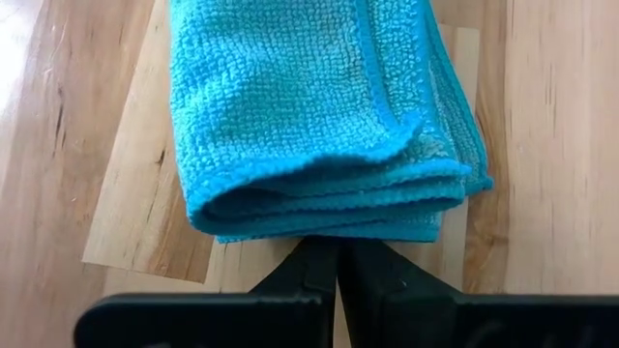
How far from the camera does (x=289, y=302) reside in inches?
1.33

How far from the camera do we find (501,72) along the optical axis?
116mm

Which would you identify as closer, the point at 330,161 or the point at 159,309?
the point at 159,309

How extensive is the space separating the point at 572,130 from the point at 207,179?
0.127m

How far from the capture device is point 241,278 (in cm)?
10.1

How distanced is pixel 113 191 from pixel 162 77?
4.4cm

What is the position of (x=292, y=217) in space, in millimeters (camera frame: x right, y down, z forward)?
(-5, 10, 82)

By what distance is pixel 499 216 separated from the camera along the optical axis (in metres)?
0.107

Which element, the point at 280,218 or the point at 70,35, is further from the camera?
the point at 70,35

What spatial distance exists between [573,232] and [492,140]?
0.041m

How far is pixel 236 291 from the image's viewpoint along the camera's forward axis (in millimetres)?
101

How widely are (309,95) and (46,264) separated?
3.96 inches

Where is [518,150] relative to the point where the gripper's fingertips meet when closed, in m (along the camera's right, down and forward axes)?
(0.064, -0.029, 0.001)

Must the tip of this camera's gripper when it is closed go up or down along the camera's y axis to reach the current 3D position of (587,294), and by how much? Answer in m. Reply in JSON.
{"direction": "down", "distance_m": 0.020}

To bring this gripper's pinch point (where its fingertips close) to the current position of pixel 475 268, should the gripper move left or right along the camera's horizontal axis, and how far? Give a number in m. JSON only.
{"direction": "right", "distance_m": 0.044}

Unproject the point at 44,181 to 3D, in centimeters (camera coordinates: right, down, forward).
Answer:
(-9.1, 0.2, 10.5)

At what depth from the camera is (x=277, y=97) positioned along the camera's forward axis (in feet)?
0.257

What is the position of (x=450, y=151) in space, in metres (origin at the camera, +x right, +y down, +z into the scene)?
(0.035, -0.007, 0.080)

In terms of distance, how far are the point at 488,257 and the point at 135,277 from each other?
11.6cm

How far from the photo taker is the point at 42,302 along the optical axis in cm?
9.9

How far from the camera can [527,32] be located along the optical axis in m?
0.119

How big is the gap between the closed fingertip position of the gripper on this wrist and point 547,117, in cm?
8.7

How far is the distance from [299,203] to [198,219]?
2.5cm

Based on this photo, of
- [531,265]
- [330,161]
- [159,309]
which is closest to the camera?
[159,309]

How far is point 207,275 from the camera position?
0.332 ft

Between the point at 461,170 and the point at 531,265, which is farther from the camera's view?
the point at 531,265

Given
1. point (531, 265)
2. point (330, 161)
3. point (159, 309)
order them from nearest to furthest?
point (159, 309) → point (330, 161) → point (531, 265)
